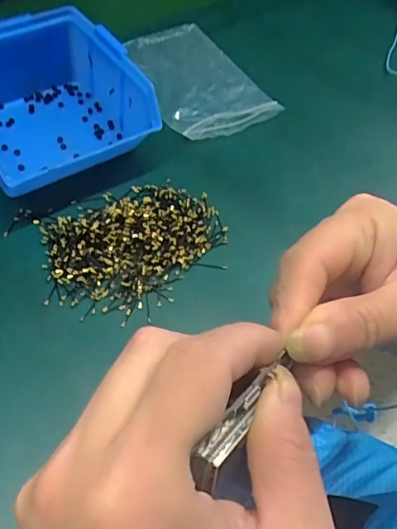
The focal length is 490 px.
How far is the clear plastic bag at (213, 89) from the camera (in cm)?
44.9
